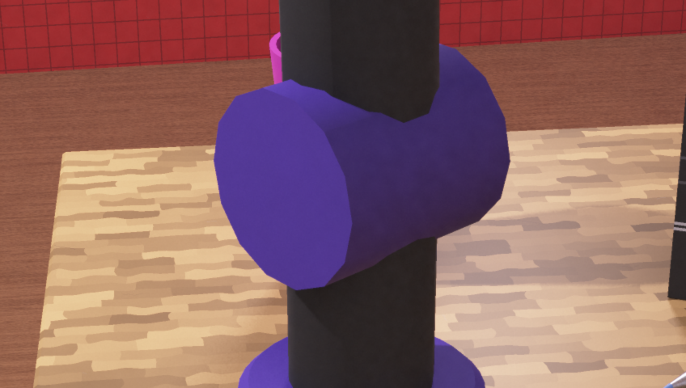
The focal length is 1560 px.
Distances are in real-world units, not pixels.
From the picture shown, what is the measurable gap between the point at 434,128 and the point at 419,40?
0.102 ft

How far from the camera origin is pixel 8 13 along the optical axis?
370.4 centimetres

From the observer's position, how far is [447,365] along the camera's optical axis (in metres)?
0.586

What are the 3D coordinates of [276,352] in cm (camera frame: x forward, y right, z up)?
(59.6, -2.6, -6.1)

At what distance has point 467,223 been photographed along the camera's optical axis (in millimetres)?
558

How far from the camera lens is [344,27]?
19.65 inches

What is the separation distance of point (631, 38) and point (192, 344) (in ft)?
11.338

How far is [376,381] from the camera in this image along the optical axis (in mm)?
550

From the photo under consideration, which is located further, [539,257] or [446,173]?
[539,257]

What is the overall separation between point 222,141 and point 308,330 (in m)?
0.074

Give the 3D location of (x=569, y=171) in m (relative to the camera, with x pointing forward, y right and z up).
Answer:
(0.850, 0.124, 0.012)

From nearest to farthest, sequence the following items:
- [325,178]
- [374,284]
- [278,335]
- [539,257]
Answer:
1. [325,178]
2. [374,284]
3. [278,335]
4. [539,257]

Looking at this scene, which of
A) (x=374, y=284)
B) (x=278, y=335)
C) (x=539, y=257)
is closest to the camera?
(x=374, y=284)

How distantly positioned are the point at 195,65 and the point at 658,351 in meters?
3.212

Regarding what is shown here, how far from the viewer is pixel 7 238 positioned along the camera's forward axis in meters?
2.904

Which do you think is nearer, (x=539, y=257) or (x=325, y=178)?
(x=325, y=178)

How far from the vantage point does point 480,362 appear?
2.161ft

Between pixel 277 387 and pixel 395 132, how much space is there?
11.7 cm

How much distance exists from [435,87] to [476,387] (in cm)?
11.8

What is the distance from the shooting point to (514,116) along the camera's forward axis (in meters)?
3.482

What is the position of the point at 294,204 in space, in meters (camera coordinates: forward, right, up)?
(0.516, -0.016, -0.003)

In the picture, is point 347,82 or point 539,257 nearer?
point 347,82

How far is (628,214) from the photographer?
2.616ft
